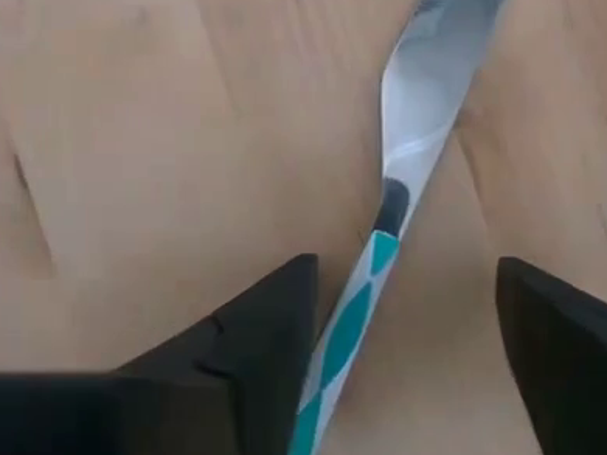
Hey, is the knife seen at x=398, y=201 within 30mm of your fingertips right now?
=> Yes.
